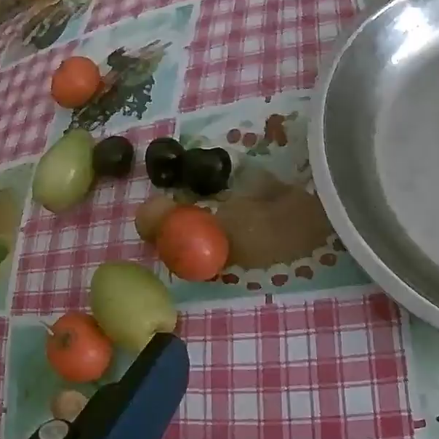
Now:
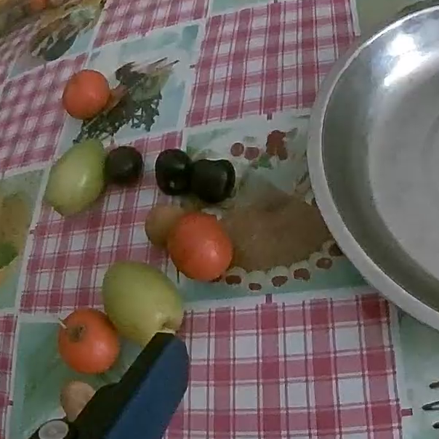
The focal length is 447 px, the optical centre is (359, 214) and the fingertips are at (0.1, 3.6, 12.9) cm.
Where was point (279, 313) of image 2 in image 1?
[280, 315]
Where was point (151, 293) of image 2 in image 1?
[141, 296]
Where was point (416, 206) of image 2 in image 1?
[428, 193]
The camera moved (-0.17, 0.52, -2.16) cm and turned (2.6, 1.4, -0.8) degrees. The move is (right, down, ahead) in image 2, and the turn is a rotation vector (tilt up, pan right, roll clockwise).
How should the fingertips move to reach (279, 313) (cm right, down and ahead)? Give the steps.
Same point in image 1: (280, 315)
Lens distortion: small
With the camera's turn undone = (280, 315) rotated by (-2.6, -1.4, 0.8) degrees = (266, 336)
Parallax in y = 336 - 313 = 23 px
Pixels from centre = 336 - 214 = 122 px
Depth = (focal length * move down - pixels from centre * move ahead) / parallax = (447 * 0.52 - 122 * (-2.16)) / 23 = (232.44 - (-263.52)) / 23 = 495.96 / 23 = 21.6 cm
Right of the camera ~ -4.0 cm
Down from the camera ~ 4.9 cm
Offset = (right, down, depth) - fingertips = (-4.0, 4.9, 21.6) - (0.1, 3.6, 12.9) = (-4.1, 1.3, 8.7) cm
Between the fingers? no
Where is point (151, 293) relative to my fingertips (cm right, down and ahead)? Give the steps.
Same point in image 1: (141, 296)
Lens distortion: too large to triangulate
Estimated depth ~ 19.9 cm
Right of the camera ~ -10.1 cm
Down from the camera ~ 3.9 cm
Offset = (right, down, depth) - fingertips = (-10.1, 3.9, 19.9) - (0.1, 3.6, 12.9) = (-10.2, 0.3, 7.0) cm
Between the fingers? no
